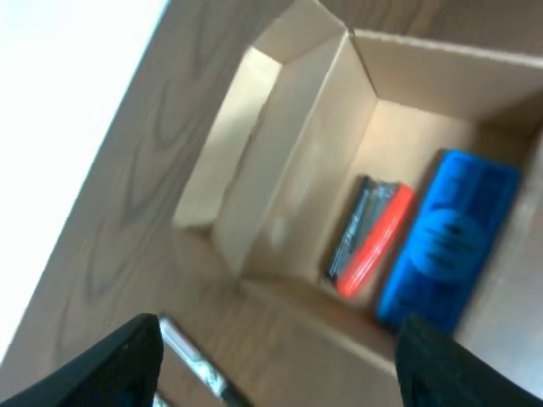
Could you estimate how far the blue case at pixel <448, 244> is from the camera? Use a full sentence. The estimated depth of the blue case at pixel <448, 244> from the camera is 26.2 cm.
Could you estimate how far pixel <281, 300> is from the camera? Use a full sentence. The estimated depth of pixel <281, 300> from the camera is 23.7 cm.
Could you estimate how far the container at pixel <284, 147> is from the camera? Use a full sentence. The estimated depth of the container at pixel <284, 147> from the camera is 27.3 cm.
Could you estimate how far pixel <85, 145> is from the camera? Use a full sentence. The estimated depth of pixel <85, 145> from the camera is 47.7 cm.
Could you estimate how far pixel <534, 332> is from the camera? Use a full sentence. The estimated depth of pixel <534, 332> from the camera is 25.2 cm.
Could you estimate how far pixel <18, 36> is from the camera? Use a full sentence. The estimated depth of pixel <18, 36> from the camera is 37.4 cm.
